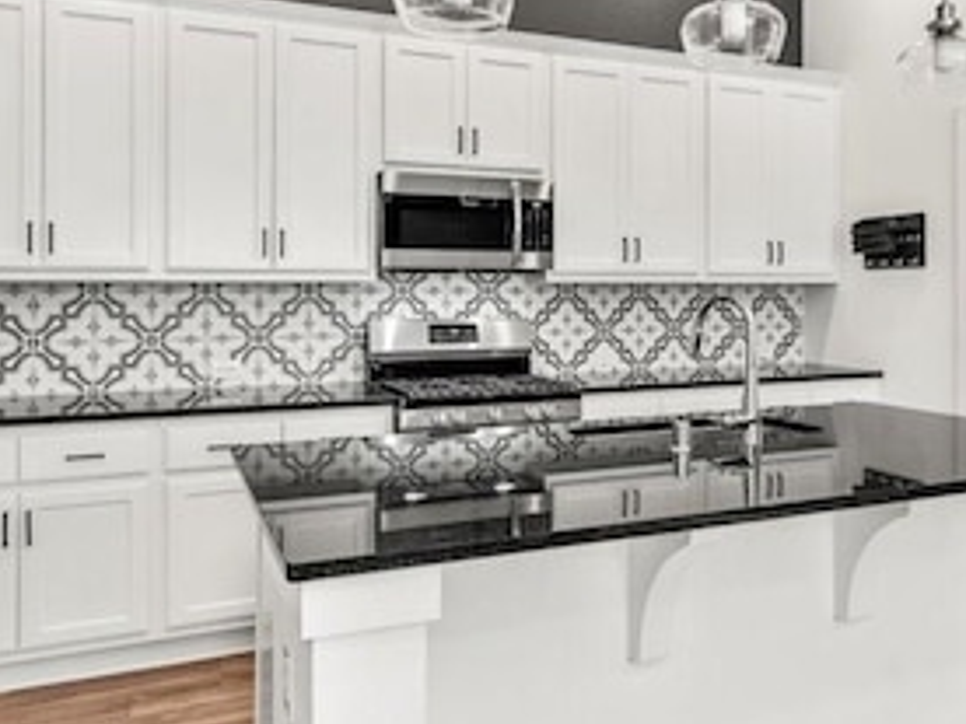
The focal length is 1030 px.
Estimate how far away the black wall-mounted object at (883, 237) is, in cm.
492.6
